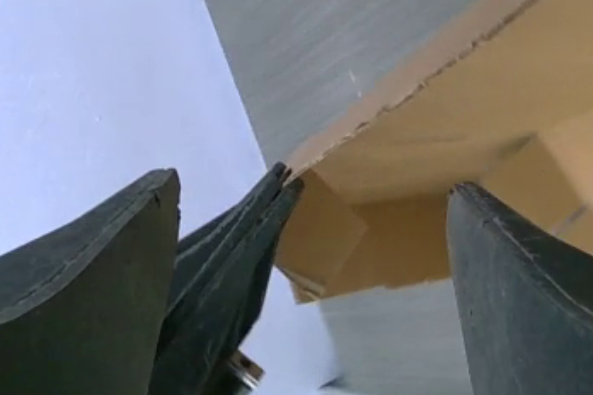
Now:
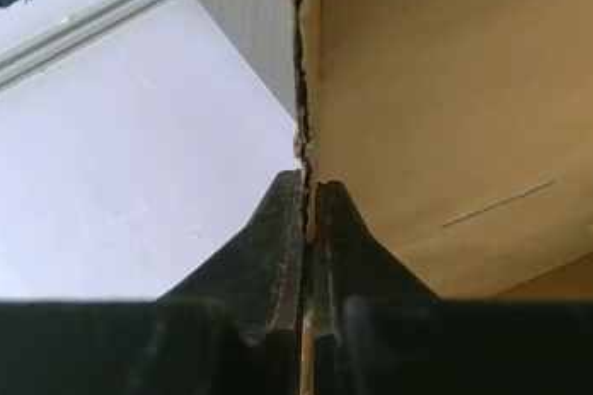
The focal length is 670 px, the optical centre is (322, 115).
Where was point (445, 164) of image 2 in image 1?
[441, 95]
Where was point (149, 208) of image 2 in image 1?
[61, 78]
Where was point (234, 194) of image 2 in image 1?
[142, 93]
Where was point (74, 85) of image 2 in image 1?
out of view
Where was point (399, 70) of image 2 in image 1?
[468, 21]
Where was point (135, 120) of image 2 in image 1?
out of view
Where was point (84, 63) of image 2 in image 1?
out of view
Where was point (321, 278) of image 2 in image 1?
on the gripper
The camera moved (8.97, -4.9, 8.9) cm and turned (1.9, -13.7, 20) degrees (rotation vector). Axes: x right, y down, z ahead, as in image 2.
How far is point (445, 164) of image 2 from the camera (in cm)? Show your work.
Match in image 1: (441, 95)
Lens distortion: small
Corrected for the turn = (441, 95) rotated by (-1.9, 13.7, -20) degrees = (602, 45)
Parallax in x = 602 − 445 = 157 px
Pixels from centre = 602 − 322 = 280 px
Depth = (focal length × move right − pixels from centre × move ahead) / parallax = (670 × 8.97 − 280 × 8.9) / 157 = (6009.9 − 2492) / 157 = 3517.9 / 157 = 22.4 cm
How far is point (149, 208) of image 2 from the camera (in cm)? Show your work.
Match in image 1: (61, 78)
Lens distortion: small
Corrected for the turn = (61, 78) rotated by (-1.9, 13.7, -20) degrees = (236, 161)
Parallax in x = 236 − 149 = 87 px
Pixels from centre = 236 − 322 = -86 px
Depth = (focal length × move right − pixels from centre × move ahead) / parallax = (670 × 8.97 − (-86) × 8.9) / 87 = (6009.9 − (-765.4)) / 87 = 6775.3 / 87 = 77.9 cm
